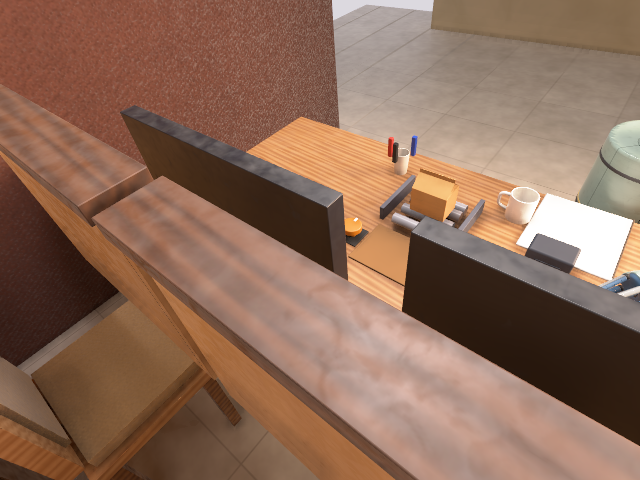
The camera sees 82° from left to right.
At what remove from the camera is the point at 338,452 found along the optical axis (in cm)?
46.3

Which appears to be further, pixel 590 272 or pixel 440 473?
pixel 590 272

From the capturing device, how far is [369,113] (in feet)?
11.215

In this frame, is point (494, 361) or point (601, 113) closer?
point (494, 361)

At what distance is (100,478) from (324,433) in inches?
38.50

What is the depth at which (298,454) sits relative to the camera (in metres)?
0.740

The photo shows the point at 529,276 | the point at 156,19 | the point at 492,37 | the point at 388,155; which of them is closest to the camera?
the point at 529,276

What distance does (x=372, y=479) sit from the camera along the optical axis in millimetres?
429

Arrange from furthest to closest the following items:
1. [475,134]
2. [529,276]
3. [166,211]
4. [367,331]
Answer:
[475,134] > [166,211] > [529,276] > [367,331]

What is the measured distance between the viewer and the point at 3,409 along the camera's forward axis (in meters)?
0.833

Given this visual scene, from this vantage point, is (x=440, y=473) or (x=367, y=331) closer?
(x=440, y=473)

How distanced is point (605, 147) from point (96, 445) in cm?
183.9

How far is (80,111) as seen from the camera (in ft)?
5.402

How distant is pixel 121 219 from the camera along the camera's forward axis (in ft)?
1.543

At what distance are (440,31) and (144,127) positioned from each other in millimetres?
5119

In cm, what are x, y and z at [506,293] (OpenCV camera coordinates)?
(20.0, 5.7, 39.6)

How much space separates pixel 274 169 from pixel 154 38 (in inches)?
64.88

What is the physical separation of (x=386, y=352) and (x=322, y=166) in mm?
1314

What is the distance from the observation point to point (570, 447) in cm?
25.1

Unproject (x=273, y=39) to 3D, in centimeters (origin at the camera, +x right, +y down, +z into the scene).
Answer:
(-29.0, -124.9, 230.3)

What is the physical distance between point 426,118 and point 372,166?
79.79 inches

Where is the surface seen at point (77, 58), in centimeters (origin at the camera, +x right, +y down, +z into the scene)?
(-102.3, -76.5, 155.9)

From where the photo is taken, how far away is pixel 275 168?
554mm
